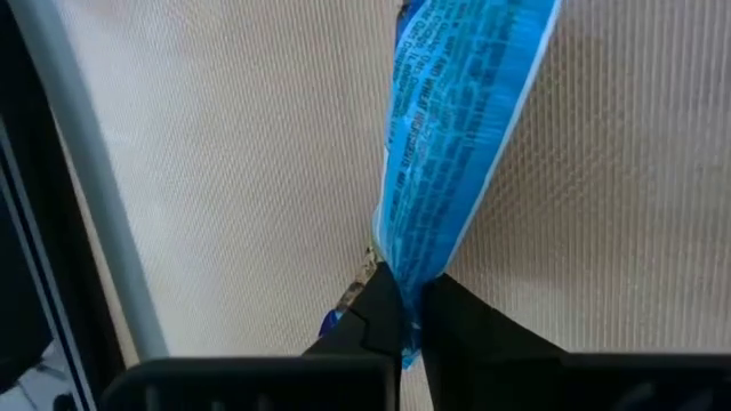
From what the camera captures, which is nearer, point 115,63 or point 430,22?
point 430,22

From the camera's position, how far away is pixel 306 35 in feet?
0.38

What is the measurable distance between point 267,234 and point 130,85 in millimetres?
84

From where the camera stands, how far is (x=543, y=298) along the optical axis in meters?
0.11

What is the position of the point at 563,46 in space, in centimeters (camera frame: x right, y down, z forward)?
(4.8, -4.0, 9.0)

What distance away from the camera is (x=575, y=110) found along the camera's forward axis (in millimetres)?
93

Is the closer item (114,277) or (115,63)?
(115,63)

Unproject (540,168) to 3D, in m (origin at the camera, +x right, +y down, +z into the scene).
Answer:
(0.046, -0.011, 0.099)

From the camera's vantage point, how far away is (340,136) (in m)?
0.12

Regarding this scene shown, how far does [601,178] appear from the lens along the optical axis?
0.10 meters

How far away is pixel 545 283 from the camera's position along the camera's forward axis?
0.11 metres

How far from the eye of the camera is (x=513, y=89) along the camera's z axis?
0.07 meters

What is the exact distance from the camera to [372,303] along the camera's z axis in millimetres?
76

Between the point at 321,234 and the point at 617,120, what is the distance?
0.10m

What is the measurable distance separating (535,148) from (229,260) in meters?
0.12

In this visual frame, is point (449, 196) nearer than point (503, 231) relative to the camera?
Yes

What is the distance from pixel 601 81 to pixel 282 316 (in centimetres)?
13.6

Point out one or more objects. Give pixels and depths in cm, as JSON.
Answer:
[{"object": "blue-wrapped granola bar", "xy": [457, 150], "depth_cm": 7.2}]
